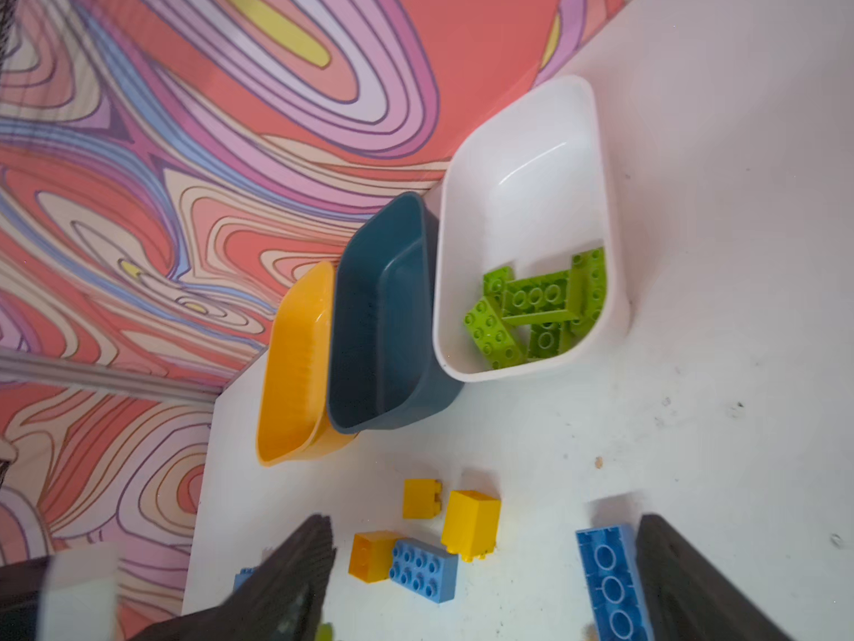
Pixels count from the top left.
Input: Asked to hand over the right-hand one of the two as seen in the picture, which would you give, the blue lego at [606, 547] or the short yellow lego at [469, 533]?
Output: The blue lego.
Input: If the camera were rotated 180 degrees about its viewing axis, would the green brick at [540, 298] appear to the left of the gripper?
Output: Yes.
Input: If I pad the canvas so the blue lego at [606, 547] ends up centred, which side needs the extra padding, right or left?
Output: Right.
